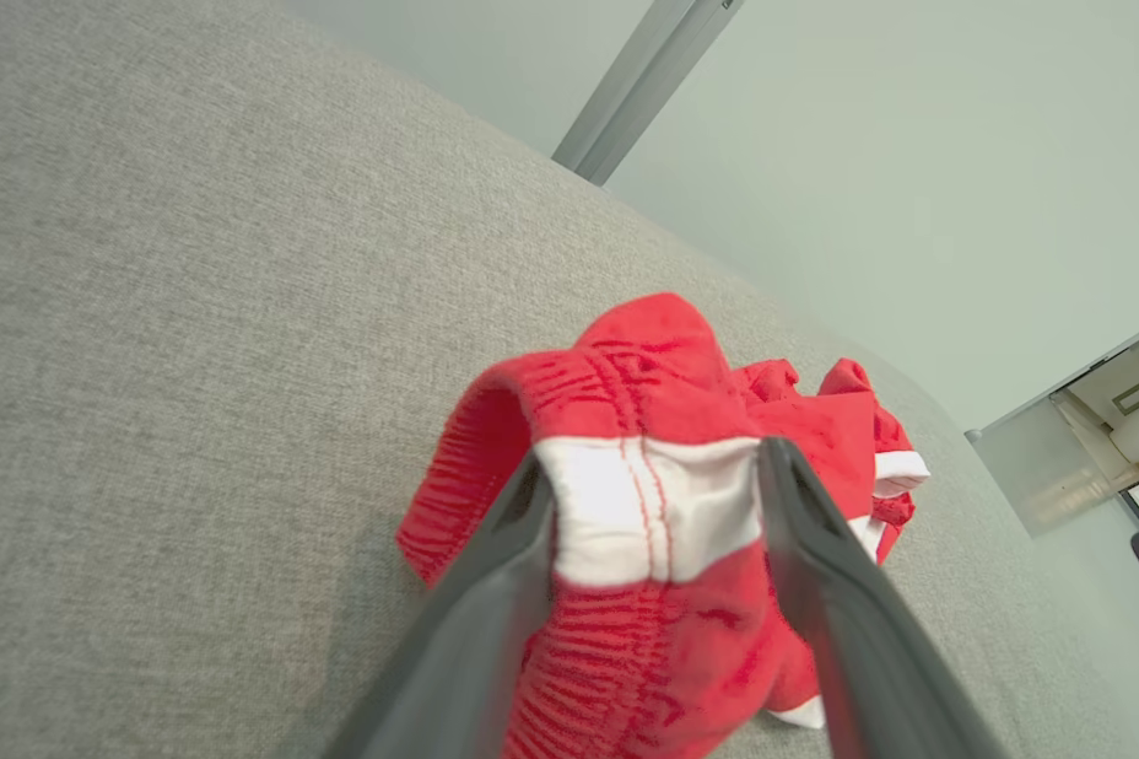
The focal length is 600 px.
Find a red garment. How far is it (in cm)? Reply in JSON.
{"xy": [664, 652], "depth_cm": 9.5}
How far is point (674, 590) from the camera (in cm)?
9.5
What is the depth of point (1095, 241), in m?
0.88
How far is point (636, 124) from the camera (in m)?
0.65
